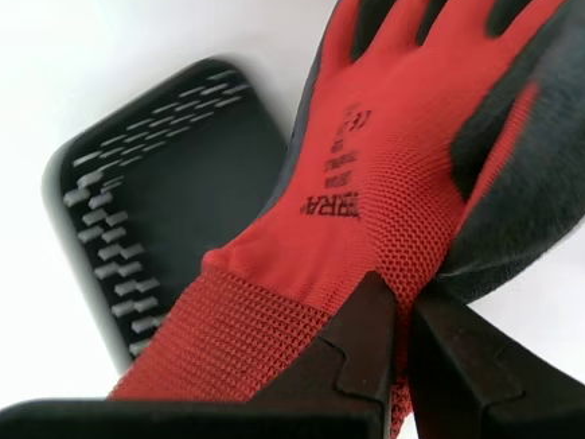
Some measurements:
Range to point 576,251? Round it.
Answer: Around 29 cm.
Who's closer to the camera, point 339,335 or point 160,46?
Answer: Point 339,335.
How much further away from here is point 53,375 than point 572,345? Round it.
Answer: Around 8 cm.
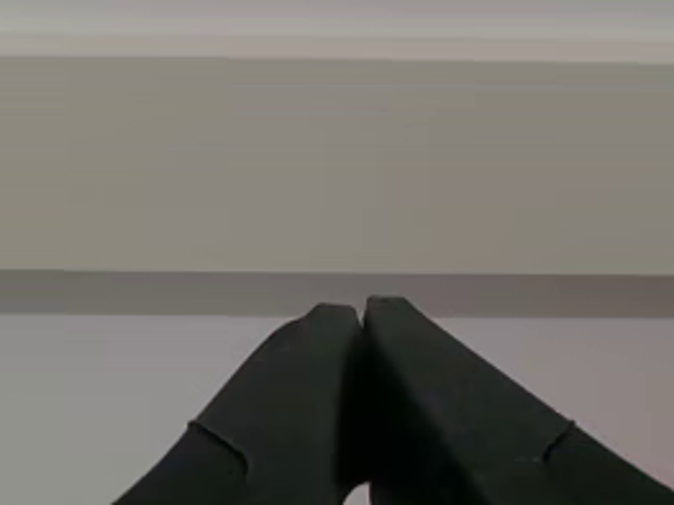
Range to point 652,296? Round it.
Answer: Around 44 cm.
